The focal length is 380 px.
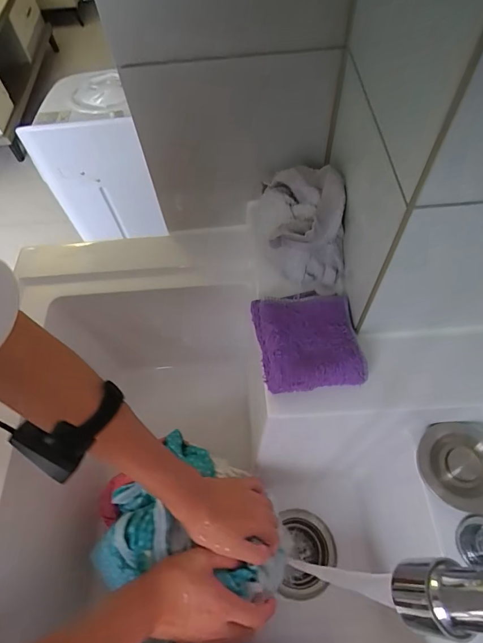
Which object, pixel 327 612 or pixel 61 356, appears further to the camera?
pixel 327 612

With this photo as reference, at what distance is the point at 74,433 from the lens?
341 millimetres

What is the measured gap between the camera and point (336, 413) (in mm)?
371

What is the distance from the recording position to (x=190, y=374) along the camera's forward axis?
67.8 centimetres

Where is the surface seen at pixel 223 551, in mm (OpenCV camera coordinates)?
(-19, 244, 402)

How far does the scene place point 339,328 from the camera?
1.262 ft

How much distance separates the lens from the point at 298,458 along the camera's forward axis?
1.601ft

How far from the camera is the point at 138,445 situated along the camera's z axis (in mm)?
374

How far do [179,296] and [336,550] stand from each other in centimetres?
42.1

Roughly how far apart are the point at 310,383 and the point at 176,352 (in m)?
0.329

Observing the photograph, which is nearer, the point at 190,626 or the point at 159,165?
the point at 190,626

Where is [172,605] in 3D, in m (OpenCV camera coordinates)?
(-0.068, 0.280, 0.374)

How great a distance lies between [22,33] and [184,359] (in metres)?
2.378

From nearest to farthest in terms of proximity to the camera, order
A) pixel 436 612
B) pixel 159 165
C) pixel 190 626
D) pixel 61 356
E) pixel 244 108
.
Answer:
pixel 436 612 < pixel 61 356 < pixel 190 626 < pixel 244 108 < pixel 159 165

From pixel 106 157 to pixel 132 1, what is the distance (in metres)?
0.284

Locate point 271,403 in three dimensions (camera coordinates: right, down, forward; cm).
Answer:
(3.0, 8.0, 37.1)

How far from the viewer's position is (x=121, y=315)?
563 mm

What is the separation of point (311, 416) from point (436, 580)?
0.779ft

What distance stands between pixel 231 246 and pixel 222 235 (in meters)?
0.027

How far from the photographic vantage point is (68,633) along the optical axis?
12.93 inches

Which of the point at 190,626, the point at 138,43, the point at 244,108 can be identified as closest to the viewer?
the point at 190,626

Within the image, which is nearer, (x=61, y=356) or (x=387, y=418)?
(x=61, y=356)

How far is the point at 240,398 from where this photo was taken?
715mm
